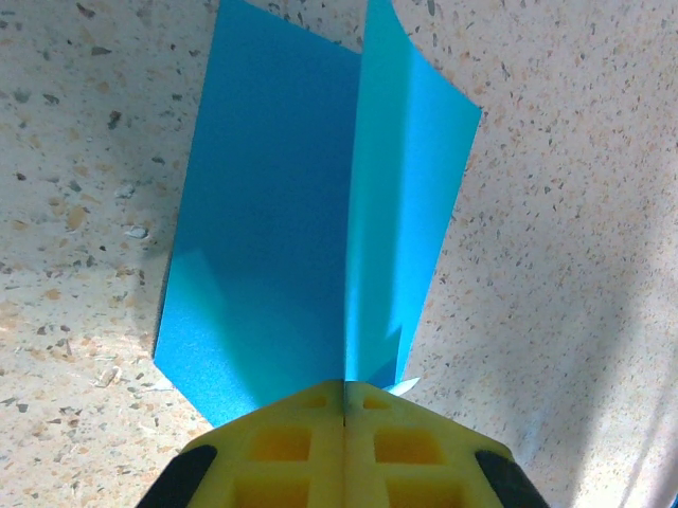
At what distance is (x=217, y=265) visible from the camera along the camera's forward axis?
4.67 inches

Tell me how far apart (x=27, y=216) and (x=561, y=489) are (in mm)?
361

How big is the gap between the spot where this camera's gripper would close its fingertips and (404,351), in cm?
7.9

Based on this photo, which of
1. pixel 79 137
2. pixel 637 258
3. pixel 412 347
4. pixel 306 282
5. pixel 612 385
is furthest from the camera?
pixel 612 385

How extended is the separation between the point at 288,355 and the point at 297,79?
8.8 centimetres

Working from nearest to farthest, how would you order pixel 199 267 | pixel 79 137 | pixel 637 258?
1. pixel 79 137
2. pixel 199 267
3. pixel 637 258

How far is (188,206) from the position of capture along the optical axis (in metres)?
0.108

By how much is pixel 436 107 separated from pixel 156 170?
91 mm

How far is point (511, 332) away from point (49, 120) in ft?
0.650

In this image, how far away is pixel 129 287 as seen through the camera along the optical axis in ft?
0.351

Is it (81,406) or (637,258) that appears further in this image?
(637,258)

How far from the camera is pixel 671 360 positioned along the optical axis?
0.329m

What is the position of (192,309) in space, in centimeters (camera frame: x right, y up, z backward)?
(-4.2, -1.6, -11.8)

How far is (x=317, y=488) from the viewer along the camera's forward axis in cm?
5.5

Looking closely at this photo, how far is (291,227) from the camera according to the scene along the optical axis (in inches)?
5.05

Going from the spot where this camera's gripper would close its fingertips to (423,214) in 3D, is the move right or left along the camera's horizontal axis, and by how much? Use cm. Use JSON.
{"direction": "right", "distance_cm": 3.0}

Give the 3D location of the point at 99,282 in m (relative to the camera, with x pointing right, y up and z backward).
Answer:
(-0.060, -0.007, -0.103)

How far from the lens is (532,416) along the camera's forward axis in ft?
0.789

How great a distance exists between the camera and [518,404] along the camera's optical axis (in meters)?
0.228

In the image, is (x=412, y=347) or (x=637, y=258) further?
(x=637, y=258)

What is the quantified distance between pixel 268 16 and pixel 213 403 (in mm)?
114

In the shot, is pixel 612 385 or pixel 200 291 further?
pixel 612 385

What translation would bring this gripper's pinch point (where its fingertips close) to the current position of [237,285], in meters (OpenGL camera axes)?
(-0.032, 0.025, -0.031)

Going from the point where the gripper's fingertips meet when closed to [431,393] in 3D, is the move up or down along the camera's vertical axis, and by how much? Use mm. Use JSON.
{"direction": "down", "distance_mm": 29}

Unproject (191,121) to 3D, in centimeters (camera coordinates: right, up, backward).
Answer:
(-3.7, 3.3, -10.2)

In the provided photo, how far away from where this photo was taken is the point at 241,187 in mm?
115

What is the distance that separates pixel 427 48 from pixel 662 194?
7.64 inches
